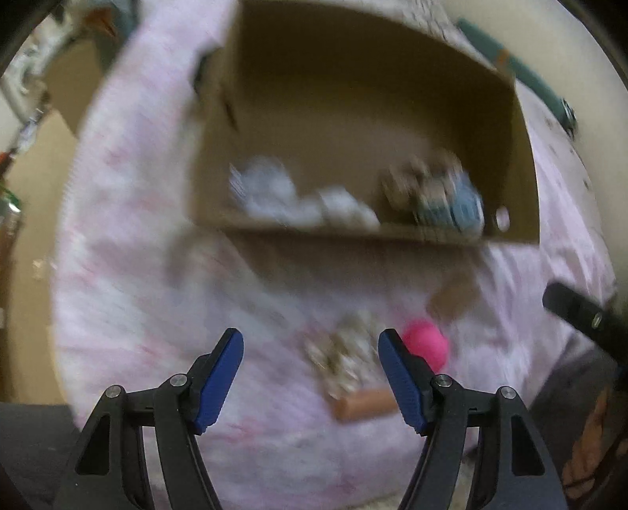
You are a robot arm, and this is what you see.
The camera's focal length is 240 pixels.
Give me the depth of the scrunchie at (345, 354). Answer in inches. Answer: The scrunchie at (345, 354) sits about 6 in away.
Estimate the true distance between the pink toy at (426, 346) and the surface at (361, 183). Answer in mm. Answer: 150 mm or so.
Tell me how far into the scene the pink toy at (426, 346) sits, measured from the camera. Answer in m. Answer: Around 0.15 m.
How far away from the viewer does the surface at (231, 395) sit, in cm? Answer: I'd estimate 14 cm.
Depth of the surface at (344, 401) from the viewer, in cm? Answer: I'd estimate 14 cm.
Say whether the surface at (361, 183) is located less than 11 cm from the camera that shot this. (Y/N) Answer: N
